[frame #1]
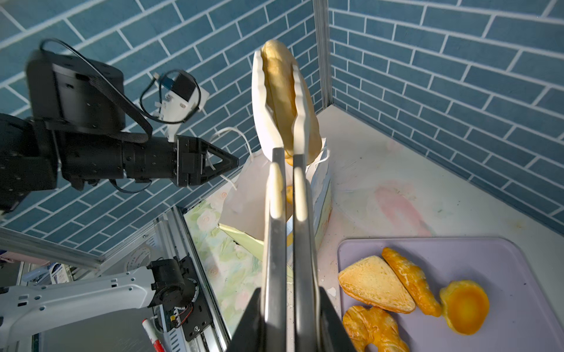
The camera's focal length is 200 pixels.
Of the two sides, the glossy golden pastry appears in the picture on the right.
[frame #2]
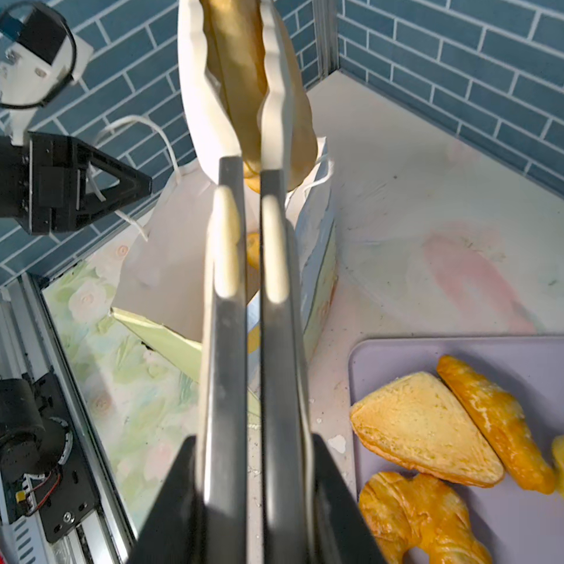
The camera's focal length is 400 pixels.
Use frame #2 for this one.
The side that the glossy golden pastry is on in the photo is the right.
